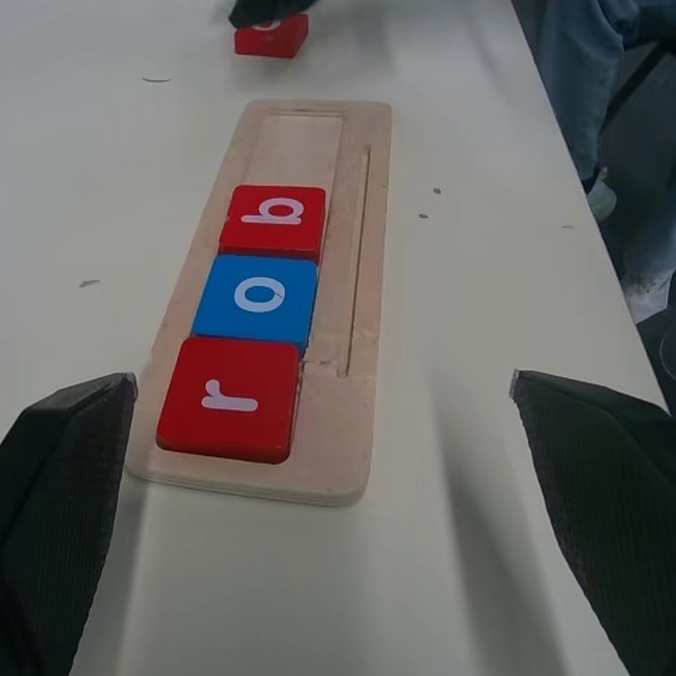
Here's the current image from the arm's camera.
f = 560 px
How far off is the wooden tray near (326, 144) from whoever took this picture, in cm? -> 21.0 centimetres
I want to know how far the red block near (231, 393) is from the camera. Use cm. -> 13.3 centimetres
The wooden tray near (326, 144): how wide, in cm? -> 6.0 centimetres
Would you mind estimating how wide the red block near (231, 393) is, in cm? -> 3.1 centimetres
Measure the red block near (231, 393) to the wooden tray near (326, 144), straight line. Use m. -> 0.119 metres
